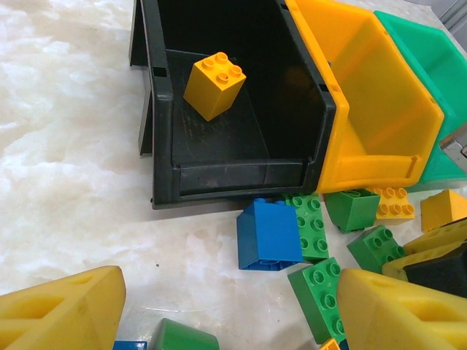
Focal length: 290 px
[request] In which horizontal direction in the image should the gripper be moved to line up with the green square studded brick near (307, 205)?
[reply] Right.
[request] From the green square studded brick near (307, 205), is the black rectangular plastic bin near (263, 149) down or up in the frame?
[reply] Up.
[request] Taking the black rectangular plastic bin near (263, 149) as the reference point, is the orange rectangular plastic bin near (383, 136) to the right or to the left in the picture?
[reply] Right.
[request] Going by the photo, to move the yellow brick near (216, 80) to where the green square studded brick near (307, 205) is, would you go right or left?
[reply] Right.
[request] If the goal is to widen the gap to the yellow brick near (216, 80), should the gripper travel up or down in the image?
[reply] Down.
[request] With the orange rectangular plastic bin near (383, 136) as the reference, is the yellow brick near (216, 80) down or up on screen?
[reply] Up.
